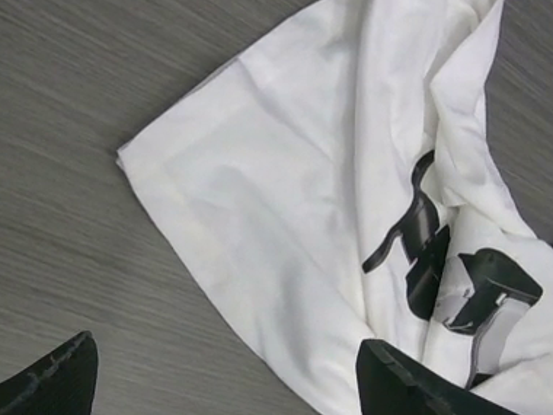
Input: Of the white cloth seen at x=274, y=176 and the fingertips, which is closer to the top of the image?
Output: The white cloth seen at x=274, y=176 is nearer the top of the image than the fingertips.
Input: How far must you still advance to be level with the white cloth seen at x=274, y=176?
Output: Close to 18.2 cm.
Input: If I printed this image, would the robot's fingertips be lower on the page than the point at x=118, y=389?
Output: No.
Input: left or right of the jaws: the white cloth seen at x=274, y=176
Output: Confirmed: right.
